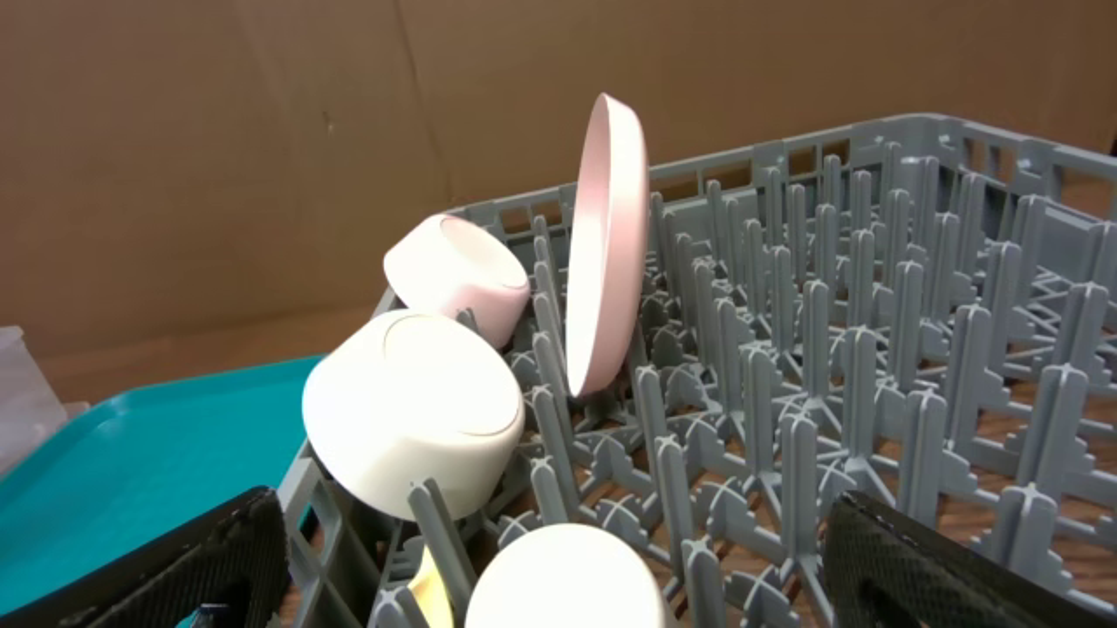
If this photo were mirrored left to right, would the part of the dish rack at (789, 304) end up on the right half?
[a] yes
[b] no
[b] no
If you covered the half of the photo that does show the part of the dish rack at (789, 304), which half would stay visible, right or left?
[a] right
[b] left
[b] left
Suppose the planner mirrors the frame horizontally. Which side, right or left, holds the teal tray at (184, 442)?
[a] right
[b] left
[a] right
